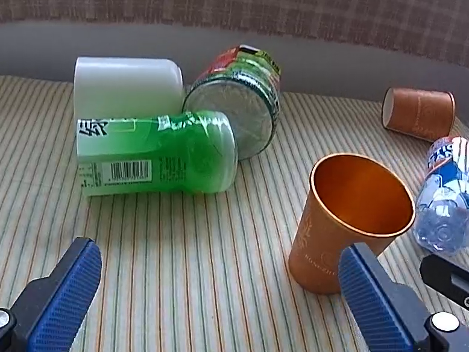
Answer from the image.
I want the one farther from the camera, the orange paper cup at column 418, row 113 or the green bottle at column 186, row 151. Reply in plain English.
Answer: Looks like the orange paper cup.
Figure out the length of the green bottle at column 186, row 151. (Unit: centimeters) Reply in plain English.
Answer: It's about 11.3 centimetres long.
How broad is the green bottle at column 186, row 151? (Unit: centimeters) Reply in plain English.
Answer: That'd be about 5.4 centimetres.
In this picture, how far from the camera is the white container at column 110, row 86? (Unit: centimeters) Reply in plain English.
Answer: That's 30.0 centimetres.
